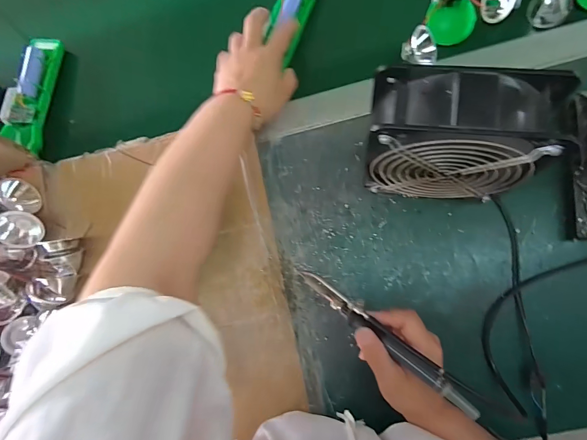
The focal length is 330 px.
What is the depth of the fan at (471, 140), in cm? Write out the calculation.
Edges: (369, 132), (575, 140)
Real size ≈ 19.2 cm
Size in pixels = sqrt((575 - 369)^2 + (140 - 132)^2) = 206 px
Distance = focal length * real size / size in pixels = 330 * 19.2 / 206 = 30.8 cm
